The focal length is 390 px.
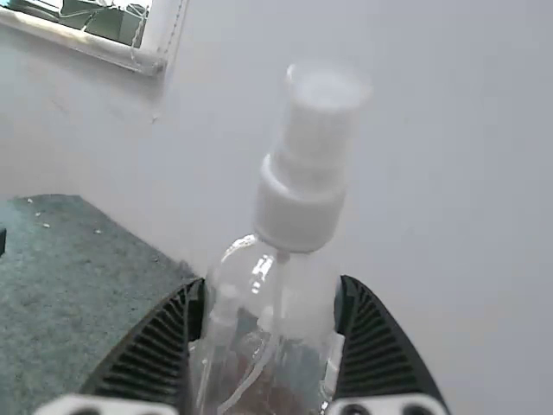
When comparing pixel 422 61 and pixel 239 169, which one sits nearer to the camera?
pixel 422 61

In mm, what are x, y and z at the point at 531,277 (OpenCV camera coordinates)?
(230, 64, 364)

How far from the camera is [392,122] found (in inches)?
16.73

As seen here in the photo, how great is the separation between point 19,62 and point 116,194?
0.40 meters

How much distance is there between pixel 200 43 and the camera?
21.87 inches

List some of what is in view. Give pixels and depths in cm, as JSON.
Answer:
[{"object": "bottle", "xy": [260, 285], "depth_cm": 11.2}]

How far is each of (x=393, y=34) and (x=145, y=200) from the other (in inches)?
16.89

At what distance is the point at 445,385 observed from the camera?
1.337 ft

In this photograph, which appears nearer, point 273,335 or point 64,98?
point 273,335

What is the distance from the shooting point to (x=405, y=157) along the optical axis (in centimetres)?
41.9

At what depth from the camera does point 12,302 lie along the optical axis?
1.279ft

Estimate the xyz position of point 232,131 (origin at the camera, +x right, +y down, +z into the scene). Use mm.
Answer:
(-71, -104, 531)

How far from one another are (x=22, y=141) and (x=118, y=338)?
1.977ft

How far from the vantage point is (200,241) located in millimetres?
564

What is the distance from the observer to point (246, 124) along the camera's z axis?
52.0 centimetres

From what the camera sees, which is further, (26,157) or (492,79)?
(26,157)

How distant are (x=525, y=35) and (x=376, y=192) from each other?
201 millimetres

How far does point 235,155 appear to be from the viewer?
20.86 inches
